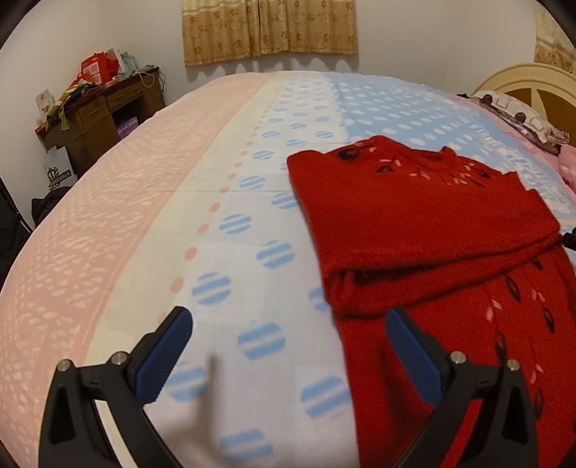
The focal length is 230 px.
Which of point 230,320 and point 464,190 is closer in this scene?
point 230,320

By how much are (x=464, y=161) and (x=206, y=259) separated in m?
0.412

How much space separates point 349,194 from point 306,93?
49.3 cm

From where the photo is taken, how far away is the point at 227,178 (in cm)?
27.7

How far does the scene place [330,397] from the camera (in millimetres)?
111

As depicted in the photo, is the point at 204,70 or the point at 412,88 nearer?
the point at 412,88

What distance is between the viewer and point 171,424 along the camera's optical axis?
0.306 feet

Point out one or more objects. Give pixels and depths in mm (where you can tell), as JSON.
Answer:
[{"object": "sweater", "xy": [438, 226], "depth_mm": 181}, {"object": "cluttered wooden desk", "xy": [101, 112]}]

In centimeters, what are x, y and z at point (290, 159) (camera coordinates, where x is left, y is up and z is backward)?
(-0.3, 9.0, -26.9)

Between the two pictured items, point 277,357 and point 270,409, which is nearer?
point 270,409

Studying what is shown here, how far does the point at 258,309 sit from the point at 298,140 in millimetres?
277

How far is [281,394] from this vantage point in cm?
11.4

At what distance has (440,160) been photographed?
0.291 meters

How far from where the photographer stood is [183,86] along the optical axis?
1702 millimetres

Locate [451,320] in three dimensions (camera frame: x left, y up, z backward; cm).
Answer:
(-11.9, -6.1, -12.9)

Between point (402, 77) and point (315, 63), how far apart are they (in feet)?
2.578

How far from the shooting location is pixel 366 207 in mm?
204

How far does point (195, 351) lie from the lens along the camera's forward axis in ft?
0.430
